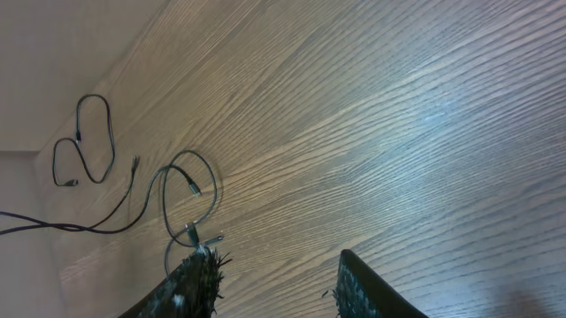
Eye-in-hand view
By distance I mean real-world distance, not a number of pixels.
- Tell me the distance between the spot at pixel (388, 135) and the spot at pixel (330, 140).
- Approximately 7.7 centimeters.
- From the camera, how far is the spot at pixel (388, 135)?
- Approximately 35.7 centimeters.
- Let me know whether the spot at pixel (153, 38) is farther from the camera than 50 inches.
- No.
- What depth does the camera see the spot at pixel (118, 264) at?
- Approximately 69.1 centimeters.
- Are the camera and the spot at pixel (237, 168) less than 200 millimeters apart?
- No.
